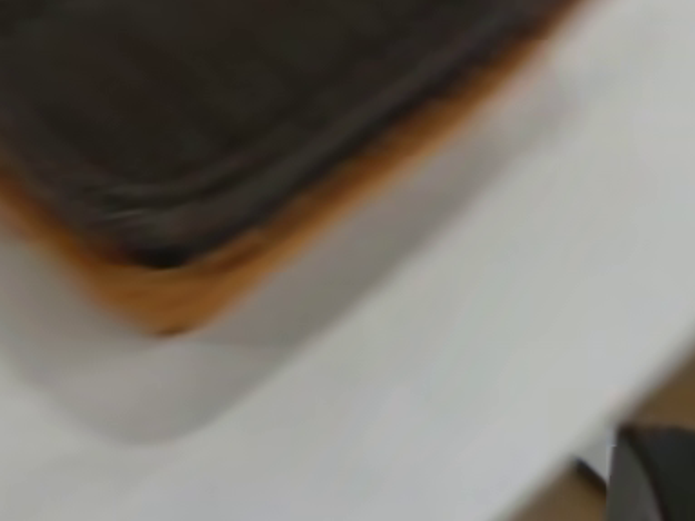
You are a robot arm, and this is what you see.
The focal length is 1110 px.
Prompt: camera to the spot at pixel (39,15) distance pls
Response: 48.6 centimeters

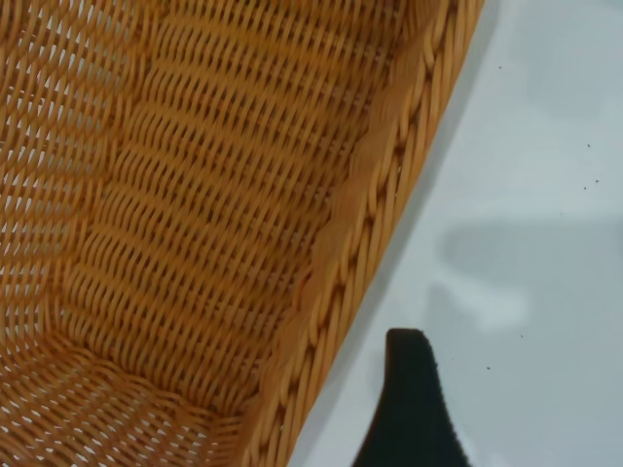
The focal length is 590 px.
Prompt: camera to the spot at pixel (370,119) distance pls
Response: 27.7 centimeters

